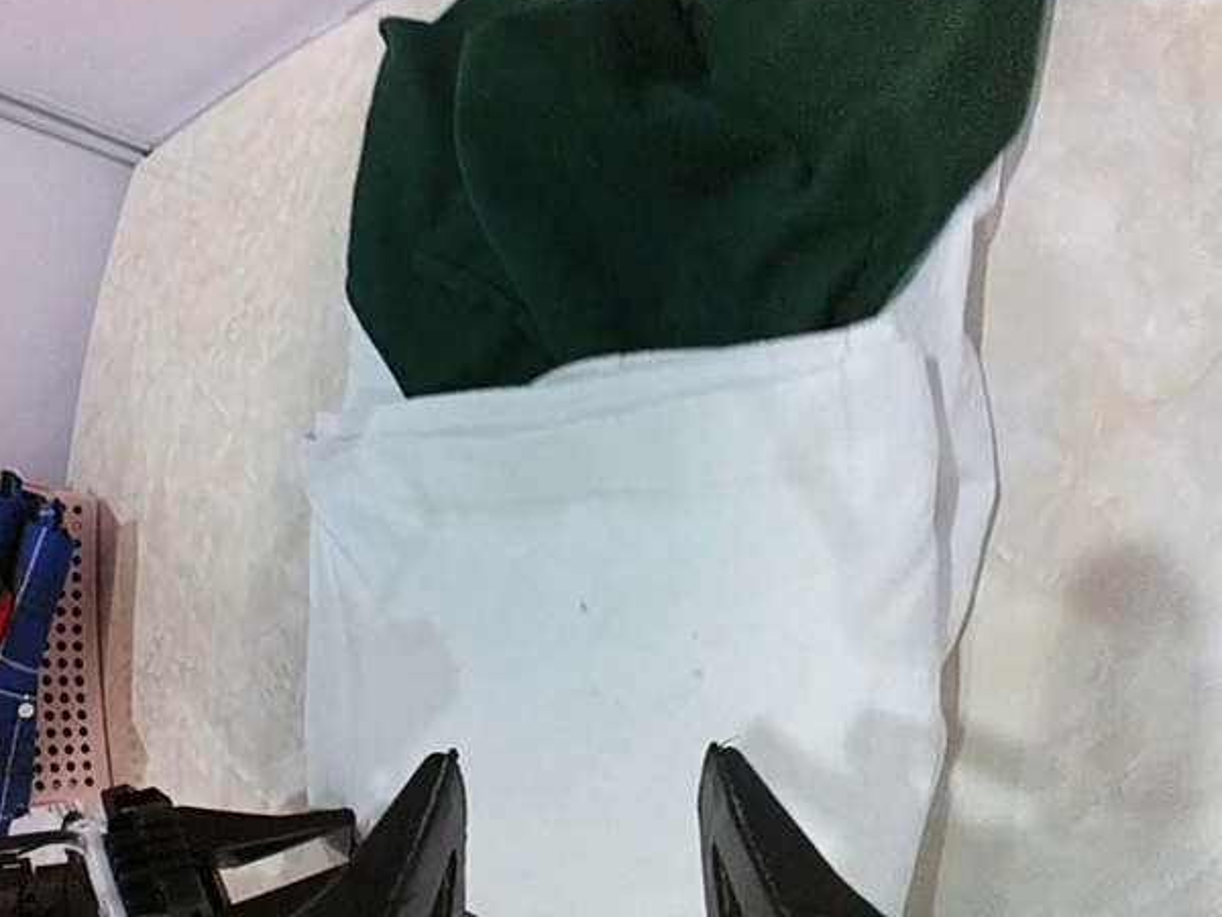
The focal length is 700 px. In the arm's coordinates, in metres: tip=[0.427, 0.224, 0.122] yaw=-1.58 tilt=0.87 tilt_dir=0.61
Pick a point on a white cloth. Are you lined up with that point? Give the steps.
White cloth: pixel (603, 569)
Where the gripper would land if it went straight down: (799, 682)
Error right in the picture: about -0.062 m
Error up in the picture: about 0.035 m
Picture right, in the arm's axes = (cos(yaw), sin(yaw)) = (cos(-1.58), sin(-1.58)) = (-0.009, -1.000)
Picture up, in the arm's axes = (-sin(yaw), cos(yaw)) = (1.000, -0.009)
Move = error right * picture right + error up * picture up = -0.062 * (-0.009, -1.000) + 0.035 * (1.000, -0.009) = (0.036, 0.062) m
Target = tip + move = (0.427, 0.224) + (0.036, 0.062) = (0.463, 0.286) m
Length of the move = sqrt(0.036^2 + 0.062^2) = 0.072 m
Lined up (within 0.02 m)? 0.072 >= 0.02, so no
